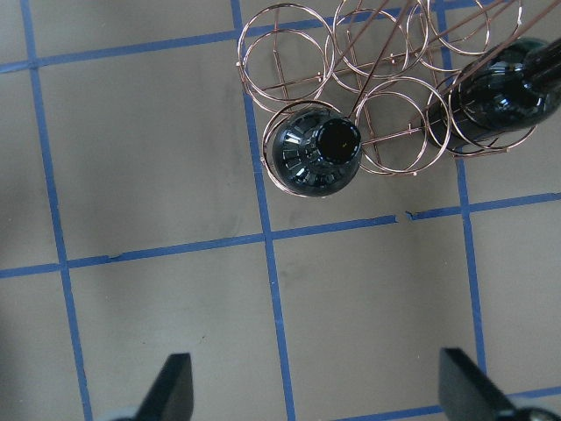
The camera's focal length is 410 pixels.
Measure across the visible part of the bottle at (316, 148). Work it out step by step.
True size: about 7.1 cm
Endpoints: (316, 106), (316, 196)
Size in pixels = 196 - 106 = 90 px
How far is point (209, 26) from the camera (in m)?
0.471
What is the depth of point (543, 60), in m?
0.277
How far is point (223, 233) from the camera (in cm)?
48.4
